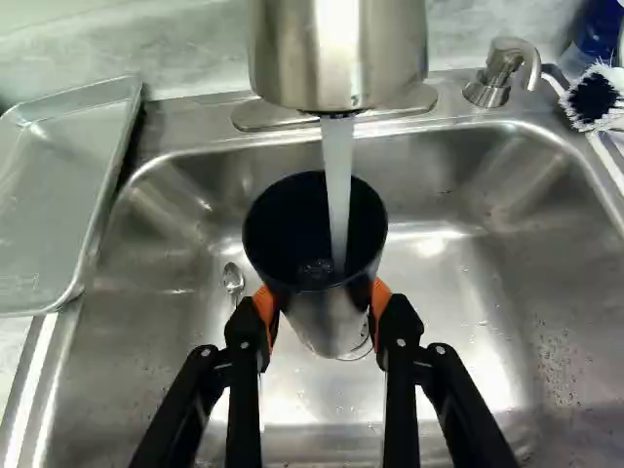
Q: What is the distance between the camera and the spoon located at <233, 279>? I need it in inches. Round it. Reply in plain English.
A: Approximately 17 inches.
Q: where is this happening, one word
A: Sink
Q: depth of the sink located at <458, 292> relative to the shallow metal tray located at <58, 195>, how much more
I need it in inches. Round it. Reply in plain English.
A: It's 5 inches farther away.
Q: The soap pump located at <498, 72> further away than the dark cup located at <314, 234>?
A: yes
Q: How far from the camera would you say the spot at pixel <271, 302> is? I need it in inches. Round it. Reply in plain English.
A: The depth is 6 inches.
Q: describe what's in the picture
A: A black gripper with orange fingertips holds a dark-lined metal cup under running water in a stainless steel sink, with a metal tray to the left and a brush to the right.
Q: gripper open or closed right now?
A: Closed around a cup
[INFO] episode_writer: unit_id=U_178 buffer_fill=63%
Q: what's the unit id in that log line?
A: The unit id is U_178.
